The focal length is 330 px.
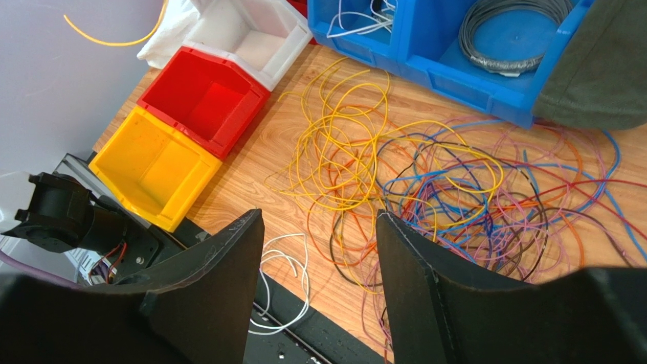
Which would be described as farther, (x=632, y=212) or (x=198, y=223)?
(x=198, y=223)

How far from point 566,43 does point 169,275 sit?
31.1 centimetres

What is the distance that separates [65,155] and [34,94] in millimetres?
133

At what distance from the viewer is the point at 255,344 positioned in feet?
1.20

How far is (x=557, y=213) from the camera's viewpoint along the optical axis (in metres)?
0.30

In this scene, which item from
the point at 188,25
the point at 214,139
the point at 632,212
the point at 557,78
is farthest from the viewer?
the point at 188,25

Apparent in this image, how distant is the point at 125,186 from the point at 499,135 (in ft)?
1.68

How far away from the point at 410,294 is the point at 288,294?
309 millimetres

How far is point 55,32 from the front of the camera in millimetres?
609

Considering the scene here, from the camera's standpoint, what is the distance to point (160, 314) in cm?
5.7

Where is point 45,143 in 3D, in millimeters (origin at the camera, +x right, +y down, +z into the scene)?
(-567, -79, 658)

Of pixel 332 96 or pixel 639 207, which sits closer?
pixel 639 207

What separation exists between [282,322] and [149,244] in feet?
0.80

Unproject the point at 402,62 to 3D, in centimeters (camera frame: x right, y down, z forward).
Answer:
(8.9, -13.4, 36.9)

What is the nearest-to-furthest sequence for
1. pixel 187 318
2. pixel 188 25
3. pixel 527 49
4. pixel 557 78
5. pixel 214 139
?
1. pixel 187 318
2. pixel 557 78
3. pixel 527 49
4. pixel 214 139
5. pixel 188 25

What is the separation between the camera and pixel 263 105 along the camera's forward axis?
513mm

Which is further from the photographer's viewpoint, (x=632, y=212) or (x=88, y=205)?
(x=88, y=205)

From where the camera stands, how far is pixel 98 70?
68.1 centimetres

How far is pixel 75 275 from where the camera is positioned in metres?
0.52

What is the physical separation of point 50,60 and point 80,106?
97 mm

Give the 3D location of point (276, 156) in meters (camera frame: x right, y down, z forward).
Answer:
(-0.065, -0.036, 0.461)

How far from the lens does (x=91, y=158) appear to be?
67.4 cm

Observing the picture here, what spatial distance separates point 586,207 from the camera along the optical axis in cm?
29.4
